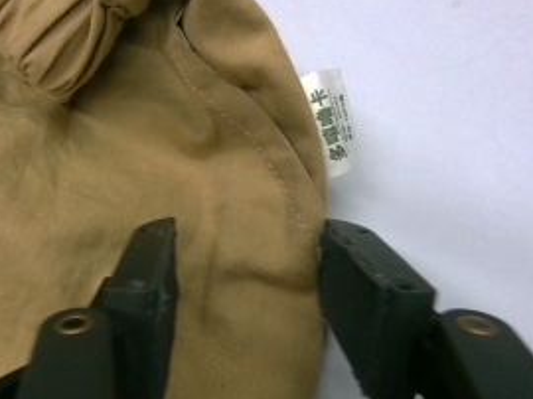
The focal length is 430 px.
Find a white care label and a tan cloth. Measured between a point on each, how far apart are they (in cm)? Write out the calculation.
White care label: at (322, 83), depth ≈ 11.5 cm
Tan cloth: at (22, 121), depth ≈ 12.7 cm
Offset in the image plane ≈ 8.6 cm
Depth offset = 12.7 - 11.5 = 1.2 cm
Straight-line distance = √(offset in the image plane² + depth offset²) = √(8.6² + 1.2²) = 8.7 cm
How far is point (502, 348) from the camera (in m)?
0.062
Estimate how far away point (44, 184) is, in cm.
12.0
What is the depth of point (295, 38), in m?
0.149
